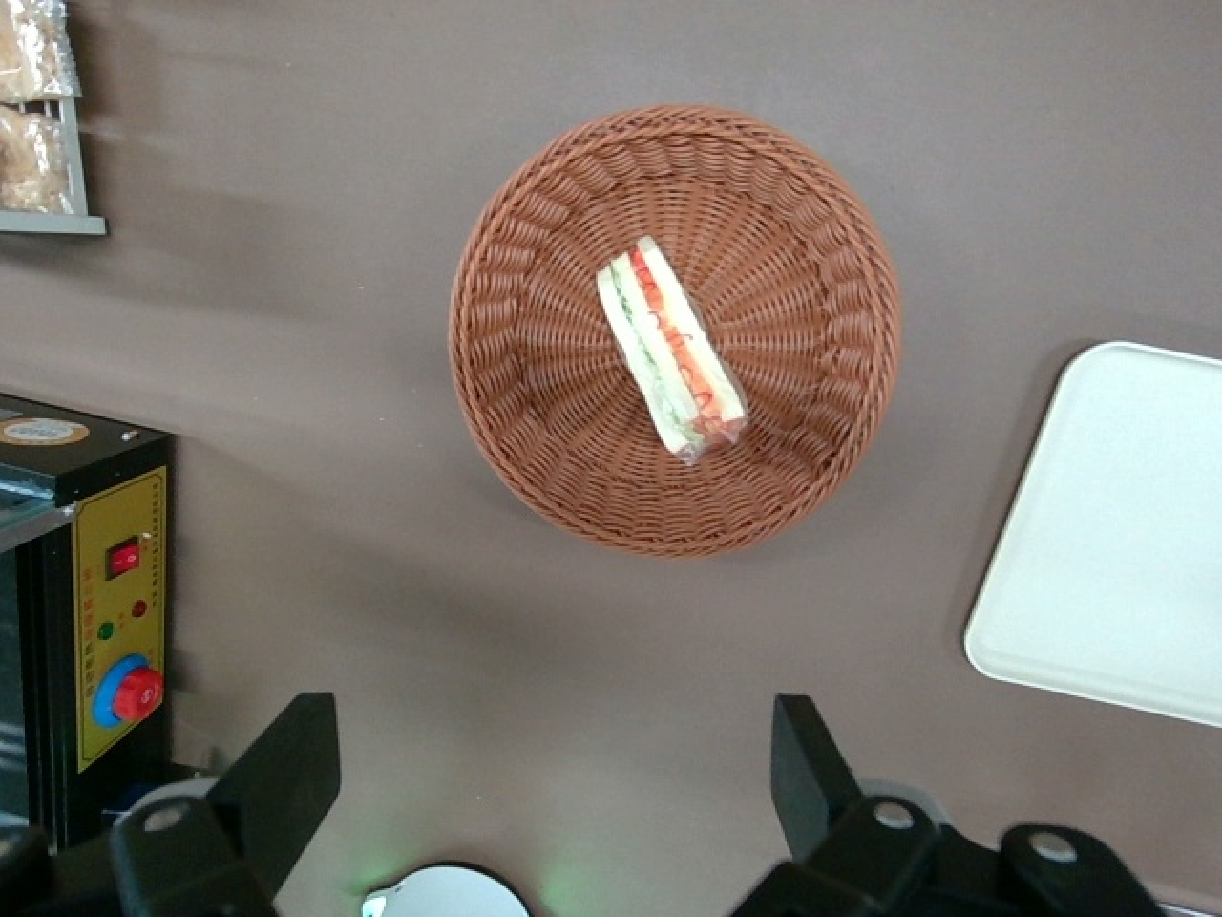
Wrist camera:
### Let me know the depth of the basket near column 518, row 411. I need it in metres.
Roughly 0.543 m.

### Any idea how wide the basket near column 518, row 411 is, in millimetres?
291 mm, roughly.

